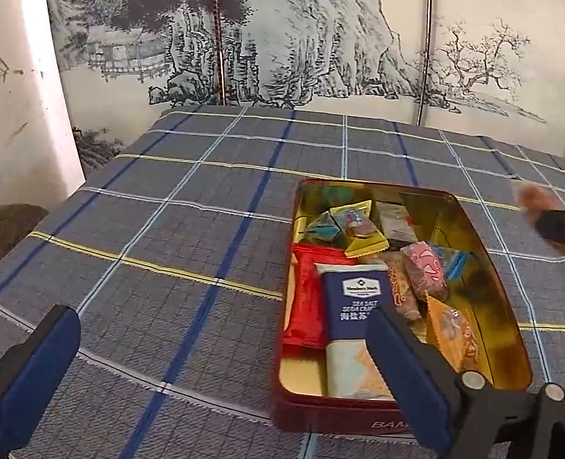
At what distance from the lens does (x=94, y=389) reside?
0.200 meters

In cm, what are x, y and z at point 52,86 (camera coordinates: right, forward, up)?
(-66.8, 78.1, 42.4)

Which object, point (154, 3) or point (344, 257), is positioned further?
point (154, 3)

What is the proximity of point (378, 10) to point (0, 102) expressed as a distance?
0.996 m

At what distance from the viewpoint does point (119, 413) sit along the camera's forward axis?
18.9cm

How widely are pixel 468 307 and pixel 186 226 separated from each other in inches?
11.74

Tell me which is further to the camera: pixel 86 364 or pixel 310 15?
pixel 310 15

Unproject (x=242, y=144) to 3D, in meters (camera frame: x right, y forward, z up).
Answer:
(-0.062, 0.539, 0.137)

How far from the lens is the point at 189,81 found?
773mm

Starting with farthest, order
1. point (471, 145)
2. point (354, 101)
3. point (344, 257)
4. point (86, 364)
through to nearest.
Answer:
point (354, 101) → point (471, 145) → point (344, 257) → point (86, 364)

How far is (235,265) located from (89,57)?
79.4cm

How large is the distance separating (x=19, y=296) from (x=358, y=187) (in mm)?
360

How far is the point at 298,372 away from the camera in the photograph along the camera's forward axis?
230 mm

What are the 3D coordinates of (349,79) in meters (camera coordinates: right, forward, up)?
(0.168, 0.749, 0.347)

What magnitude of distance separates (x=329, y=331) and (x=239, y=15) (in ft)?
2.345

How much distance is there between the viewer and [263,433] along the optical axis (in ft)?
0.632

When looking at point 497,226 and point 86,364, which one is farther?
point 497,226

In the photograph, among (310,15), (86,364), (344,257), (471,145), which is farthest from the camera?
(310,15)

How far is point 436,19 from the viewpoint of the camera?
2.075ft

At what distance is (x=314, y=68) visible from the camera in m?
0.740

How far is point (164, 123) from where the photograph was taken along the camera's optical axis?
0.622 meters

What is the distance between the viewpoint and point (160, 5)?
648 mm

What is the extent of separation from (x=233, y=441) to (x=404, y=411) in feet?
0.481
